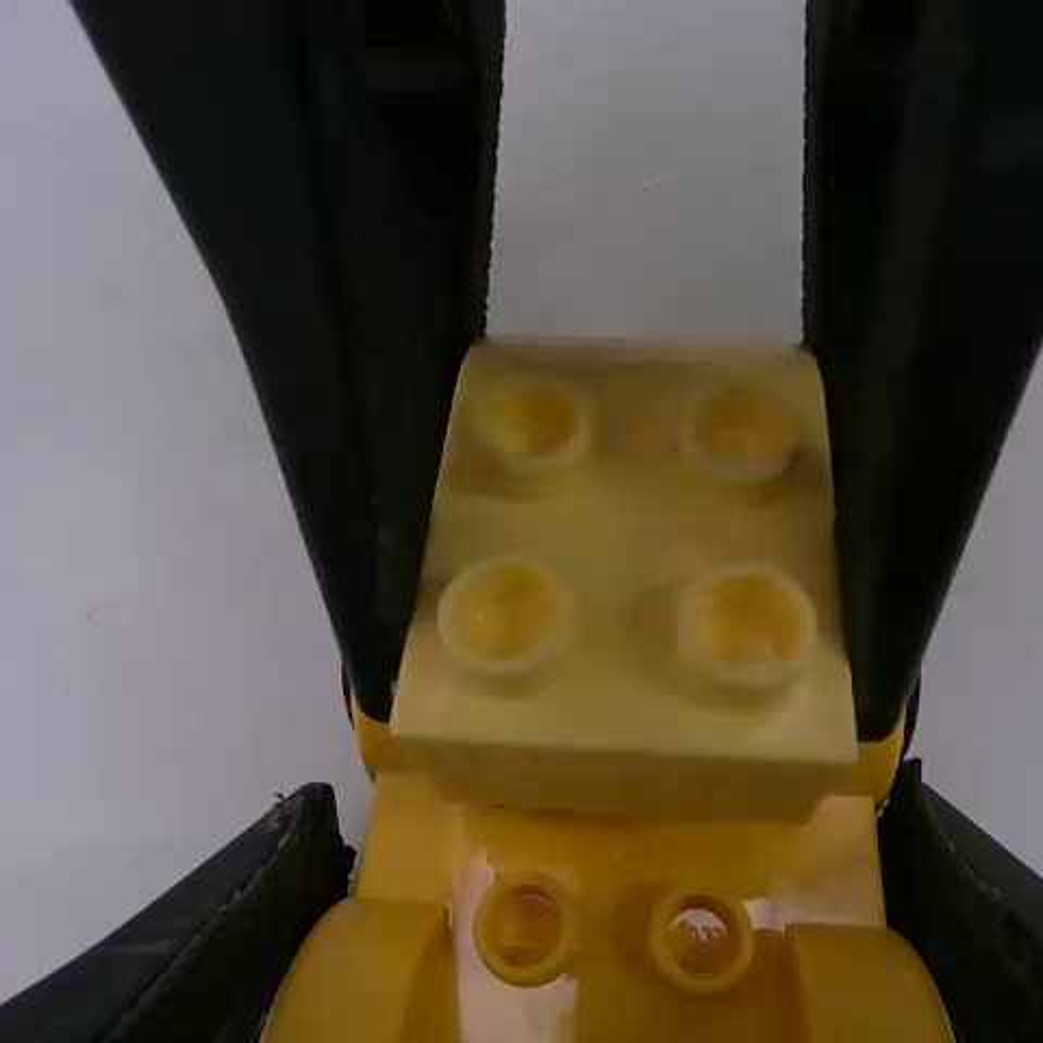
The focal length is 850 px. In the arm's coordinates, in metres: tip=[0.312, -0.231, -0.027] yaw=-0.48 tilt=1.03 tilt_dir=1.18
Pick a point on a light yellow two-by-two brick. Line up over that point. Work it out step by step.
Light yellow two-by-two brick: at (624, 533)
Where the gripper would land: (596, 837)
Offset right in the image ≈ 0.008 m
Offset up in the image ≈ 0.014 m
Image right, in the arm's axes = (cos(yaw), sin(yaw)) = (cos(-0.48), sin(-0.48)) = (0.887, -0.462)
Image up, in the arm's axes = (-sin(yaw), cos(yaw)) = (0.462, 0.887)
Move = offset right · image right + offset up · image up = 0.008 · (0.887, -0.462) + 0.014 · (0.462, 0.887) = (0.014, 0.009) m
Goal = tip + move = (0.312, -0.231) + (0.014, 0.009) = (0.326, -0.222) m
Length of the move = √(0.014² + 0.009²) = 0.017 m
Lined up before moving (within 0.02 m)? 0.017 < 0.02, so yes
